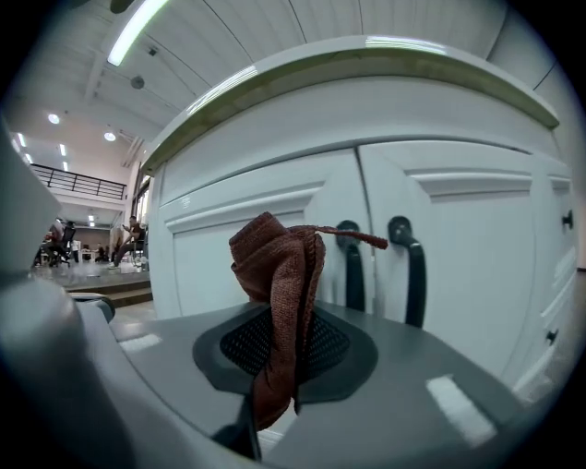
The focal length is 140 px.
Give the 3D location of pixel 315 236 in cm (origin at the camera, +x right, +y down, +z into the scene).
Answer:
(1.4, 0.1, 8.6)

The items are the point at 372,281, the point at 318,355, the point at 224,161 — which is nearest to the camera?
the point at 318,355

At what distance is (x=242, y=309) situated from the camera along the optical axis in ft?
0.274

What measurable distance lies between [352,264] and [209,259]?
0.148 m

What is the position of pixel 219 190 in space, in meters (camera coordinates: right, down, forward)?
(-0.081, -0.048, 0.139)

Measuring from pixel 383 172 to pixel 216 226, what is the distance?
6.71 inches

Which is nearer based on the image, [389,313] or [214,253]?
[389,313]

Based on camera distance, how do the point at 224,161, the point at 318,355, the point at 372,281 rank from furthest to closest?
the point at 224,161, the point at 372,281, the point at 318,355

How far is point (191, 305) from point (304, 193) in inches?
8.05

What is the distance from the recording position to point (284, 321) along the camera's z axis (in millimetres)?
78

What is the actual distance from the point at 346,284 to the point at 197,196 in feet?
0.612

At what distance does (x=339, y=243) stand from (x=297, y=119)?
12.4 cm

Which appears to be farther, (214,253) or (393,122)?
(214,253)

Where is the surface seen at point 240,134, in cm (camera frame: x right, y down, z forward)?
(-6.1, -11.5, 13.4)

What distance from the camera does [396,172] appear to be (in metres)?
0.089

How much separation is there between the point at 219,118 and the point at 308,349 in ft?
0.871

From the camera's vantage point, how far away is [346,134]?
0.328 feet

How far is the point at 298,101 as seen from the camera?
11.4 cm

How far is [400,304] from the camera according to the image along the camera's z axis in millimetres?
84

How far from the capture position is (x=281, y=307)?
79mm

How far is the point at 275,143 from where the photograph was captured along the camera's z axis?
0.120 m

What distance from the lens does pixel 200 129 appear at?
149 mm

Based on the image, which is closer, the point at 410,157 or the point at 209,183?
the point at 410,157
